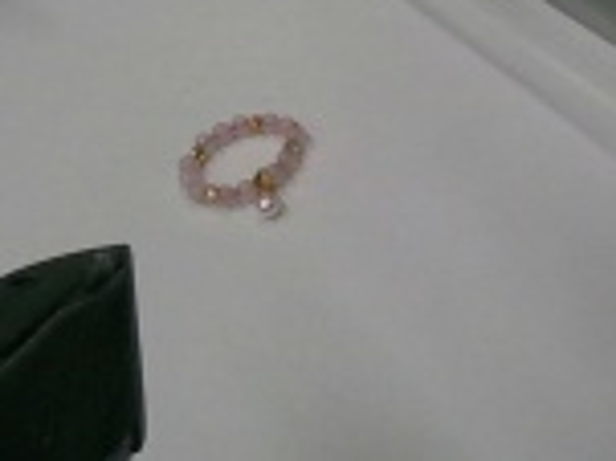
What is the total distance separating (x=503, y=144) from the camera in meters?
0.188

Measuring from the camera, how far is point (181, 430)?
0.167 metres

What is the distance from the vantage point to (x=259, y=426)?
6.40 inches

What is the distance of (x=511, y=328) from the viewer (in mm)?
159

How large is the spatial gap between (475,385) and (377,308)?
0.026 m

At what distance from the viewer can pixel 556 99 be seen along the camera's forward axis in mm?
192

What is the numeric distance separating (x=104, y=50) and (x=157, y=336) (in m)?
0.098

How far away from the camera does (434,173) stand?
0.188m

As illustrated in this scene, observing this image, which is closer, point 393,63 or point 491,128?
point 491,128

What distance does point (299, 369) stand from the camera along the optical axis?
167mm

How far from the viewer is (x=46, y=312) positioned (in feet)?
0.252

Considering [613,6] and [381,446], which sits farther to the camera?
[613,6]

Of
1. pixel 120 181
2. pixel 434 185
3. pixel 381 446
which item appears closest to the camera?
pixel 381 446

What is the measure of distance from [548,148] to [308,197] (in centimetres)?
5.3

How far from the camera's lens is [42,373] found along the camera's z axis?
0.074 m

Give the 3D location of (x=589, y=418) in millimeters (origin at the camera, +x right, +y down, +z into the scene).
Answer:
(47, 32, 144)

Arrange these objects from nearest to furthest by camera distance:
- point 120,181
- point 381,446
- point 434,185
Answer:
point 381,446 → point 434,185 → point 120,181

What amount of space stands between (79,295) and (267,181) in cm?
12.0

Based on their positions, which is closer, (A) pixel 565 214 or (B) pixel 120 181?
(A) pixel 565 214

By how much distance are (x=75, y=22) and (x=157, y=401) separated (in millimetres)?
131

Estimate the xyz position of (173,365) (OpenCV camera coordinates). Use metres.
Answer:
(-0.024, 0.025, 0.177)

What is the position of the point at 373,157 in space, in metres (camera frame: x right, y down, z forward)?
(0.015, -0.016, 0.196)

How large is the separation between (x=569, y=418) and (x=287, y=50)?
123 millimetres
